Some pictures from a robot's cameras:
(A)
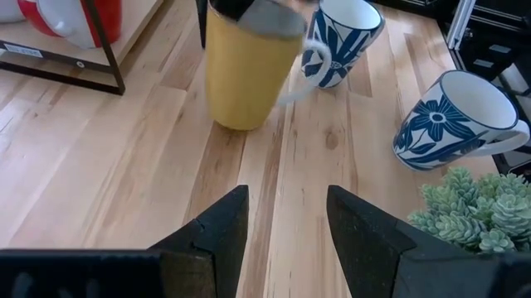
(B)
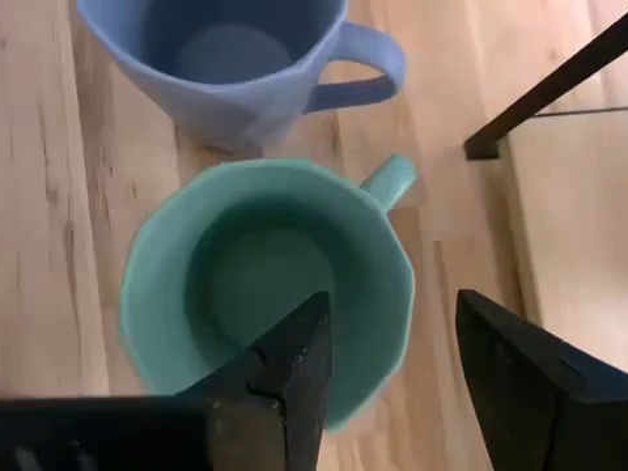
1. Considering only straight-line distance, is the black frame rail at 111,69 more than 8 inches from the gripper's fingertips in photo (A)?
Yes
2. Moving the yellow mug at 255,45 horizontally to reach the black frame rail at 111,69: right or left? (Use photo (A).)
left
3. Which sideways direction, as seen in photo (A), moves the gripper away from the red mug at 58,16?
right
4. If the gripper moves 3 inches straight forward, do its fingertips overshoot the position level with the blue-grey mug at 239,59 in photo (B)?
No
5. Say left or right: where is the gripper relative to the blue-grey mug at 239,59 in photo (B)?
right
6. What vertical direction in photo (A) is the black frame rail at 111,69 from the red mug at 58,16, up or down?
down
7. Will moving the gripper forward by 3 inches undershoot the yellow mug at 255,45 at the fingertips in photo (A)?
Yes
